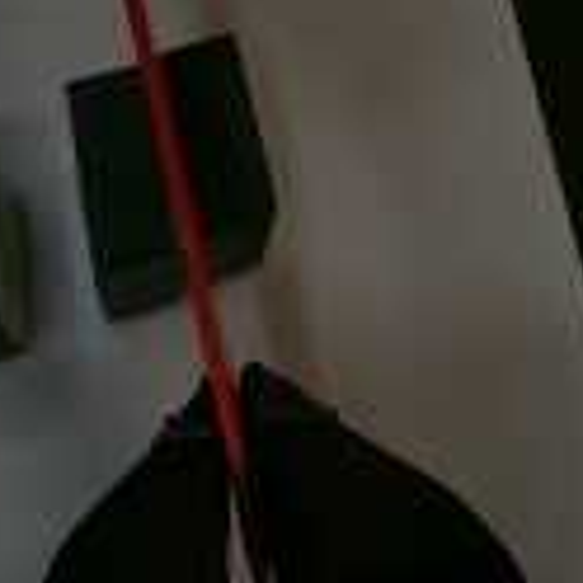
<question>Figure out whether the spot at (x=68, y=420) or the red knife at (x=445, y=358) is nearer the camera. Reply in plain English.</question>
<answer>I don't see a red knife.</answer>
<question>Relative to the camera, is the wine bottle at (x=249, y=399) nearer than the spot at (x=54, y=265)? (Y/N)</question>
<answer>I can't see the wine bottle here.</answer>
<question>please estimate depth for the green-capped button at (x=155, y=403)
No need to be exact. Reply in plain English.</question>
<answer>There isn't a green-capped button in this view.</answer>
